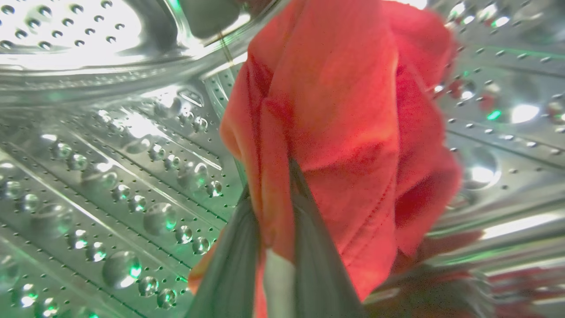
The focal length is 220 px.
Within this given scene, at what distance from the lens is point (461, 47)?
0.244 meters

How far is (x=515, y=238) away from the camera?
0.237 m

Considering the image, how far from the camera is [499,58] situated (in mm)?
217

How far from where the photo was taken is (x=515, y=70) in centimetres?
20.9

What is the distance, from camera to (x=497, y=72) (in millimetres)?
223

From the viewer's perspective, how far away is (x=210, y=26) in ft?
0.776

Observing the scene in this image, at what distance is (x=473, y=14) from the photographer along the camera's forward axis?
0.736ft

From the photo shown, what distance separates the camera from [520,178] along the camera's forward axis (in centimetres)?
23.1

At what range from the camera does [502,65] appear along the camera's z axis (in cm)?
21.7
